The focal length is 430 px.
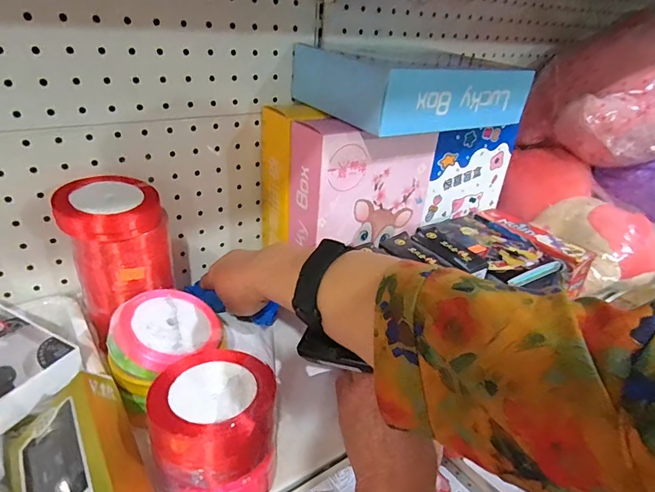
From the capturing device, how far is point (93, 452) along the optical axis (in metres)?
0.27

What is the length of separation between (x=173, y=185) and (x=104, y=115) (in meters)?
0.10

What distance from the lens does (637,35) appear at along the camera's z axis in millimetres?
550

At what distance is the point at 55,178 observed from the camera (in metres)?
0.40

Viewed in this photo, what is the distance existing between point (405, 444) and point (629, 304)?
870mm

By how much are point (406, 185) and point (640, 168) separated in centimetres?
47.9

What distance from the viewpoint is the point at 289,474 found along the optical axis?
34.1 centimetres

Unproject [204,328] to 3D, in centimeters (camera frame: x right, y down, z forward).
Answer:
(-10.8, 7.3, 37.8)

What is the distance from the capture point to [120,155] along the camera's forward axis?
1.393 ft

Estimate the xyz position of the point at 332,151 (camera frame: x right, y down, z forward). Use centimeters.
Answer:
(0.5, -9.1, 41.0)

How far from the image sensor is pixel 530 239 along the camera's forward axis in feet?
1.72

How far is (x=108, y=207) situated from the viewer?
37.4cm

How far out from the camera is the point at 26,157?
0.38 meters

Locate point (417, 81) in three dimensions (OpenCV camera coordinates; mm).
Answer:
(82, -149, 388)

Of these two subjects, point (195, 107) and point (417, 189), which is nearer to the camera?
point (195, 107)

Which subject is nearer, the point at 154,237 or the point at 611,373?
the point at 611,373

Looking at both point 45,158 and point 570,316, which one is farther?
point 45,158

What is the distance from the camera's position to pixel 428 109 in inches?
16.24

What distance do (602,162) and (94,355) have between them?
0.73 m

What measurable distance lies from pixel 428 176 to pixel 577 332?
1.128 ft

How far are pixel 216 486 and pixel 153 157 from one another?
0.32 m

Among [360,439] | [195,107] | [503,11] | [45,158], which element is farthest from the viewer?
[503,11]

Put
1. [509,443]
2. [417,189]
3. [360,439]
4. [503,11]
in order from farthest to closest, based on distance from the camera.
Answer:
[503,11], [417,189], [360,439], [509,443]
